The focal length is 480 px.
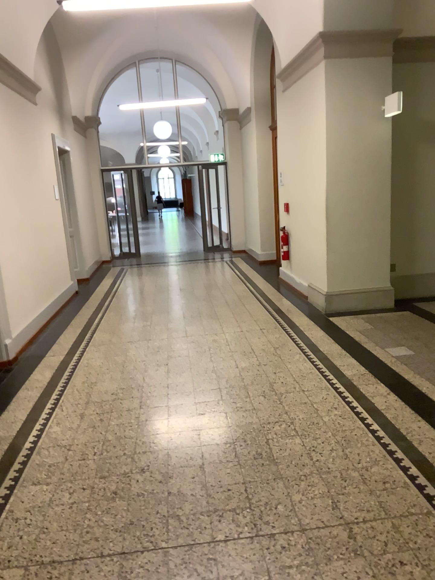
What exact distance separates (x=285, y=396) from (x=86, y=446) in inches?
55.8

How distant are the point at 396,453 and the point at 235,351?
6.67 ft

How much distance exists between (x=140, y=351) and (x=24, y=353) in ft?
4.19

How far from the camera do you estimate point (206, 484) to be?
2.51m

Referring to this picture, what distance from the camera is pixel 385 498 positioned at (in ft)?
7.57

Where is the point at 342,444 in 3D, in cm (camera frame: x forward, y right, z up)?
(280, 72, -91)

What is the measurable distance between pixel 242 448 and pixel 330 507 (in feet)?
2.25

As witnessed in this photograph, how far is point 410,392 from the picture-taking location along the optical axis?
3.42 metres

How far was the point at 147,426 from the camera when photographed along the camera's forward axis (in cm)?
317

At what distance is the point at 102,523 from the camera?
2260mm

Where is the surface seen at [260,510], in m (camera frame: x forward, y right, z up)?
(2.29, 0.20, -1.05)

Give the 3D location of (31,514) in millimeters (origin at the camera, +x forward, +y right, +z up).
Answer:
(2361, -918, -1112)

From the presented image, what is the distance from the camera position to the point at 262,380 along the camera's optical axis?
379cm

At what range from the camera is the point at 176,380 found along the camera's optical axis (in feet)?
12.8

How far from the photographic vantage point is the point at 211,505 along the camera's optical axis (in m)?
2.34

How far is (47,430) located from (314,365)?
2.15 meters

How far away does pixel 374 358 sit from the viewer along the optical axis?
4109 millimetres
